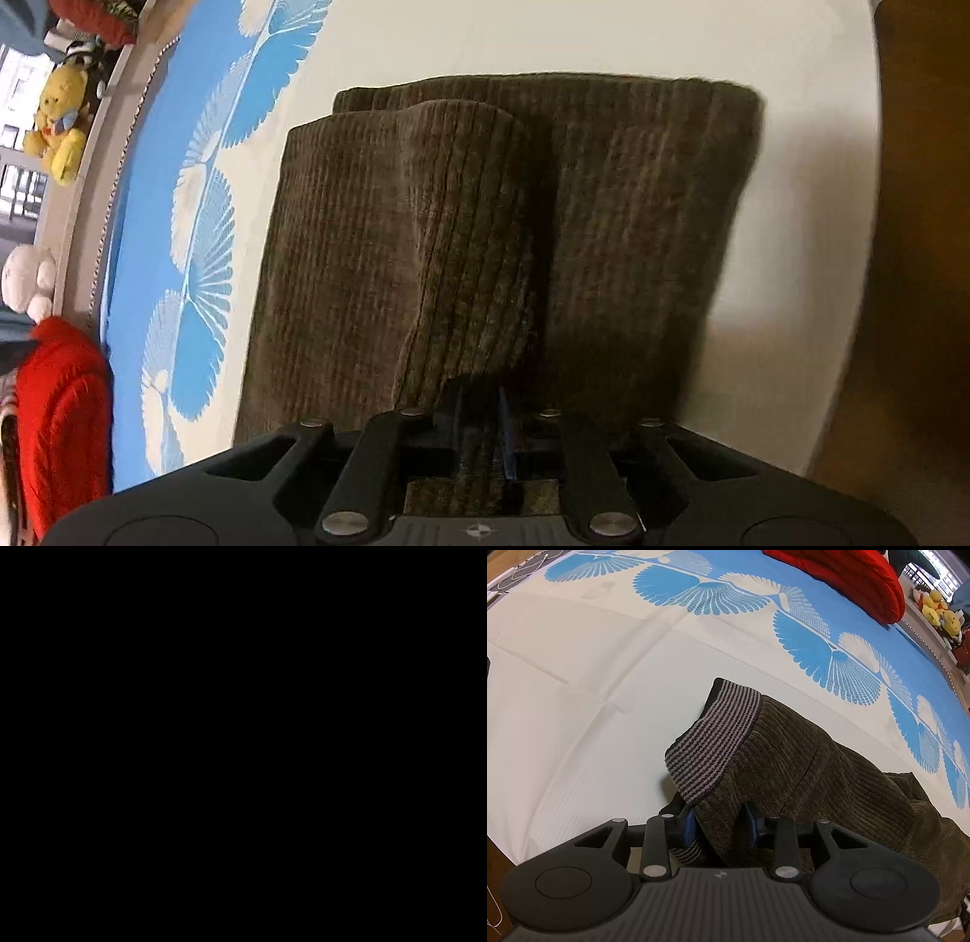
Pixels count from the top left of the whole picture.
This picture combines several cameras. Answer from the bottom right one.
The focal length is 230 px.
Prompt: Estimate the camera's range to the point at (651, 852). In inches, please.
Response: 2.7 in

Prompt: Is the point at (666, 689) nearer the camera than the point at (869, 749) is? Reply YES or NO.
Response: YES

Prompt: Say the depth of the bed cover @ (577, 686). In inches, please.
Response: 8.3 in

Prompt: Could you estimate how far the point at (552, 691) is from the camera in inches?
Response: 7.8 in

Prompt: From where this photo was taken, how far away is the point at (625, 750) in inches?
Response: 7.9 in

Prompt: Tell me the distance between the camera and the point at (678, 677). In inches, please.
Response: 9.8 in

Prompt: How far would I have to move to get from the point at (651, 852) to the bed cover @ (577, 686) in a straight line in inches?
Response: 9.0 in

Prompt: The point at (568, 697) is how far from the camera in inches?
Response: 8.0 in

